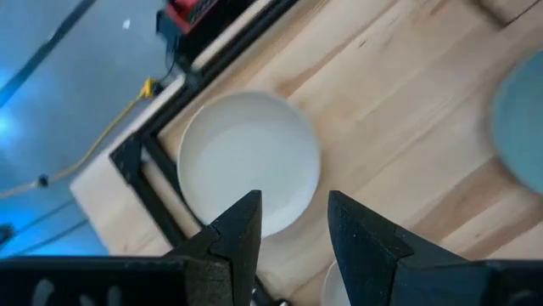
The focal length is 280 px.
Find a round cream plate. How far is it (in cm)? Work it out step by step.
Location: (249, 161)
Edges: (180, 145), (318, 177)
Size in the image = sqrt((318 - 180)^2 + (177 - 145)^2) = 142 px
Physical size ≈ 20.2 cm
Depth = focal length * physical size / size in the image = 280 * 20.2 / 142 = 39.8 cm
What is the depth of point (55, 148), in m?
1.560
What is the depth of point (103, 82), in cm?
149.5
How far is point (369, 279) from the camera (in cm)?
7.2
